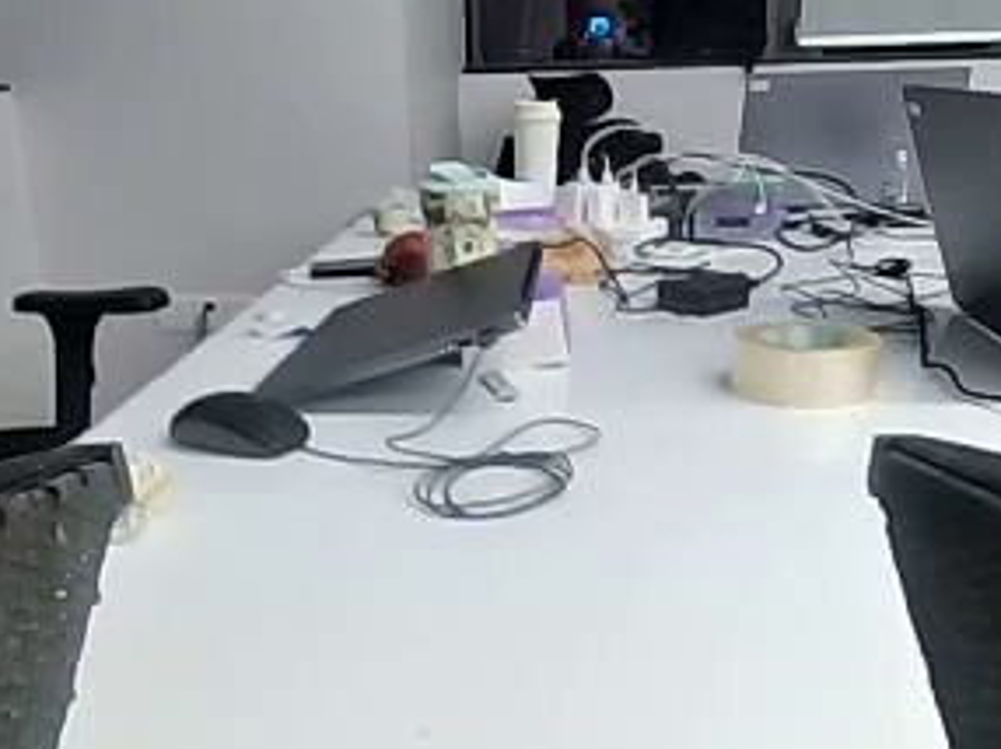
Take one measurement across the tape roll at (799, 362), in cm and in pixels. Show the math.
Actual size ≈ 10.2 cm
Opposite edges: (736, 365), (876, 365)
Size in pixels = 876 − 736 = 140 px
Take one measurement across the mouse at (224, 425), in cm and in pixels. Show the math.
Actual size ≈ 9.4 cm
Opposite edges: (173, 425), (306, 425)
Size in pixels = 306 − 173 = 133 px
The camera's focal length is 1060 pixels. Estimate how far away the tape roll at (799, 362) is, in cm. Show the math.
Distance from the camera = focal length × actual size ÷ size in pixels = 1060 × 10.2 ÷ 140 = 77.2 cm
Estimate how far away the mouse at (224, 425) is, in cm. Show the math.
Distance from the camera = focal length × actual size ÷ size in pixels = 1060 × 9.4 ÷ 133 = 74.9 cm
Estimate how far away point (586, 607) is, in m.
0.53
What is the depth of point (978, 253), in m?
0.95
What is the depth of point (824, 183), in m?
1.39
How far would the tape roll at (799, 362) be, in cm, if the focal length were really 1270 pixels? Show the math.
Distance from the camera = focal length × actual size ÷ size in pixels = 1270 × 10.2 ÷ 140 = 92.5 cm
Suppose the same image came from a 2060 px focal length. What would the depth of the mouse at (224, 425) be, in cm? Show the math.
Distance from the camera = focal length × actual size ÷ size in pixels = 2060 × 9.4 ÷ 133 = 145.6 cm
